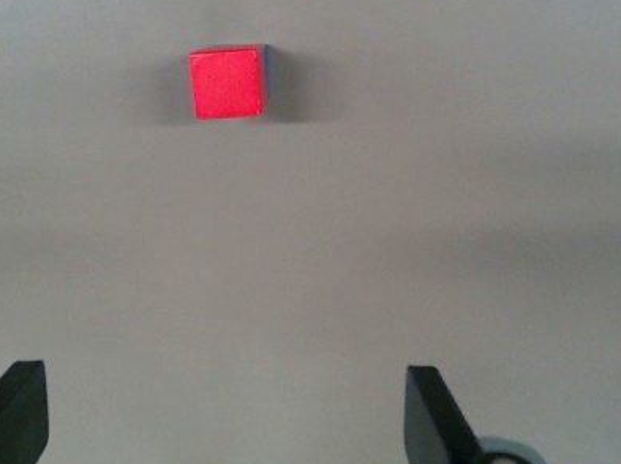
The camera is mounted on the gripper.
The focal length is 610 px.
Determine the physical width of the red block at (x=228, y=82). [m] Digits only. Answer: 0.05
